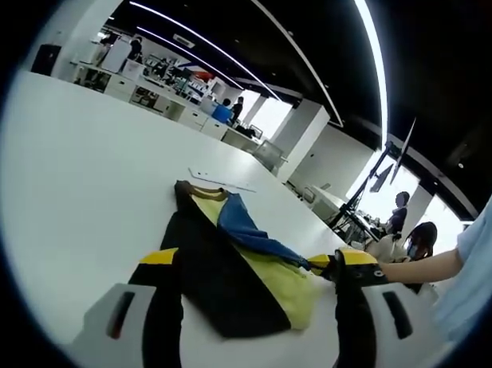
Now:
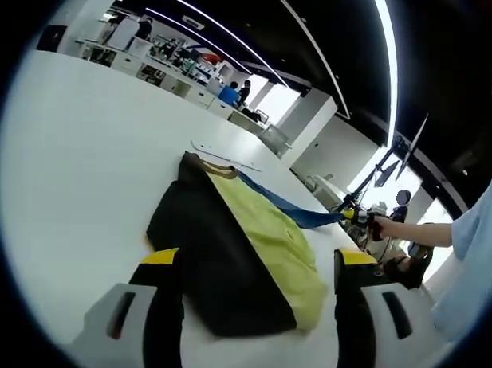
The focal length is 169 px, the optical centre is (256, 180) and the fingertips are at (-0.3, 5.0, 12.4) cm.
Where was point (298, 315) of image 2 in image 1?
[292, 319]
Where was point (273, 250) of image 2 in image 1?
[264, 263]
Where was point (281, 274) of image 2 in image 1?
[273, 282]
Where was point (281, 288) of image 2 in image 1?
[274, 295]
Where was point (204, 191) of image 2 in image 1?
[193, 216]
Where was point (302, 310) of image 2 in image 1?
[295, 313]
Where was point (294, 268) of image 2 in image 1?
[285, 278]
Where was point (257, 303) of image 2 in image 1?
[253, 307]
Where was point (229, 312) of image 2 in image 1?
[229, 315]
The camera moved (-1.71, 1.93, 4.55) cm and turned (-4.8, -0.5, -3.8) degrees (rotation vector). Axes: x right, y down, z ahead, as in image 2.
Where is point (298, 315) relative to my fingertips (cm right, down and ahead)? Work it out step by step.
Match in image 1: (292, 319)
Lens distortion: too large to triangulate
Estimated depth ≈ 15.8 cm
Right of the camera ≈ 5.4 cm
Down from the camera ≈ 17.4 cm
From the fingertips = (right, down, depth) - fingertips = (5.4, 17.4, 15.8) - (-0.3, 5.0, 12.4) = (5.7, 12.4, 3.4) cm
If I closed now, would that point be between the fingertips? no
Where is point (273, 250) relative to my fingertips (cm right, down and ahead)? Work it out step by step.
Match in image 1: (264, 263)
Lens distortion: too large to triangulate
Estimated depth ≈ 26.4 cm
Right of the camera ≈ 2.9 cm
Down from the camera ≈ 11.8 cm
From the fingertips = (right, down, depth) - fingertips = (2.9, 11.8, 26.4) - (-0.3, 5.0, 12.4) = (3.2, 6.8, 14.0) cm
If I closed now, would that point be between the fingertips? no
